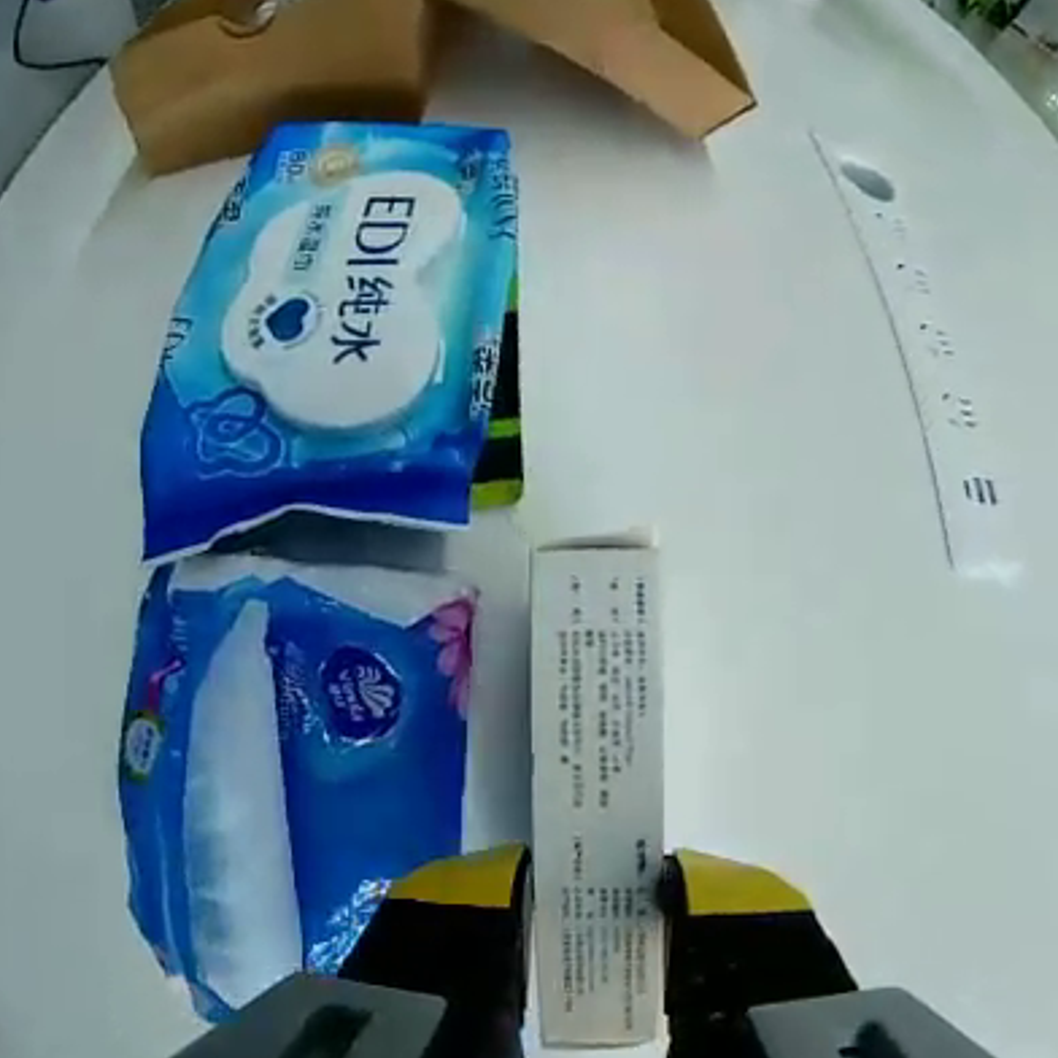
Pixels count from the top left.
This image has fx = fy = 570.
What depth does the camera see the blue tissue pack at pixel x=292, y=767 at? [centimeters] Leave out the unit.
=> 9.7
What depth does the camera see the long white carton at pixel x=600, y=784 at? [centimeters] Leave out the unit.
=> 11.0
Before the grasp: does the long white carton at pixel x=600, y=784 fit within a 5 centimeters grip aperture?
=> yes
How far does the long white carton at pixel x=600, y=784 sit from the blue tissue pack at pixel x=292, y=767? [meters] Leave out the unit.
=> 0.062
